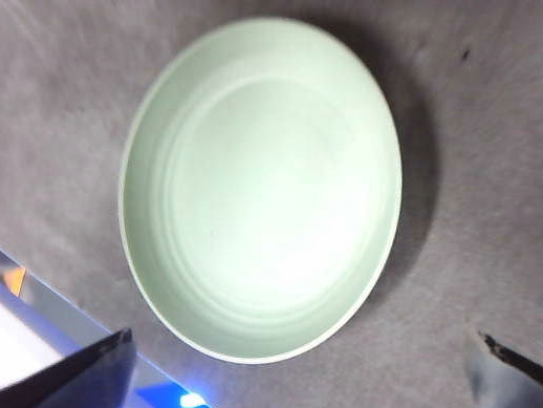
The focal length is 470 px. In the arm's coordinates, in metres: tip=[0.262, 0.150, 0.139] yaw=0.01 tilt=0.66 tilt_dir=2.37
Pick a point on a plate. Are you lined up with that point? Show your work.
Plate: at (262, 188)
Where the gripper would land, going straight down: (420, 318)
Error right in the image ~ -0.093 m
Error up in the image ~ 0.076 m
Image right, in the arm's axes = (cos(yaw), sin(yaw)) = (cos(0.01), sin(0.01)) = (1.000, 0.010)
Image up, in the arm's axes = (-sin(yaw), cos(yaw)) = (-0.010, 1.000)
Move = error right * image right + error up * image up = -0.093 * (1.000, 0.010) + 0.076 * (-0.010, 1.000) = (-0.094, 0.075) m
Goal = tip + move = (0.262, 0.150) + (-0.094, 0.075) = (0.168, 0.225) m
Distance to move = sqrt((-0.094)**2 + 0.075**2) = 0.120 m
Lined up (within 0.02 m)? 0.120 >= 0.02, so no
